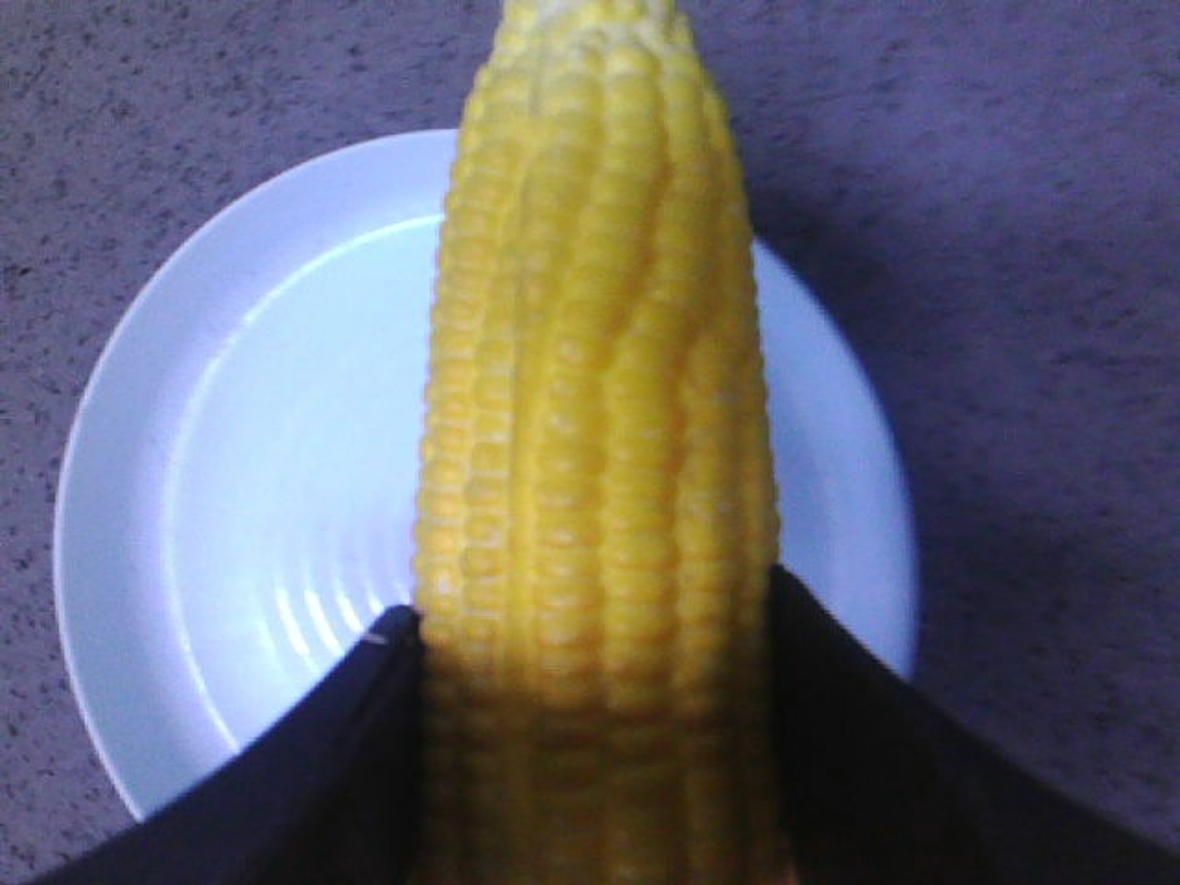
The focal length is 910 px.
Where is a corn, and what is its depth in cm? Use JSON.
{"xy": [600, 524], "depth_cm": 9.1}
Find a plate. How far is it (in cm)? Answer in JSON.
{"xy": [240, 471], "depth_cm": 21.7}
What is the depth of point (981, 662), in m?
0.199
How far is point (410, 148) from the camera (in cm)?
20.3
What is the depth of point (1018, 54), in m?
0.211
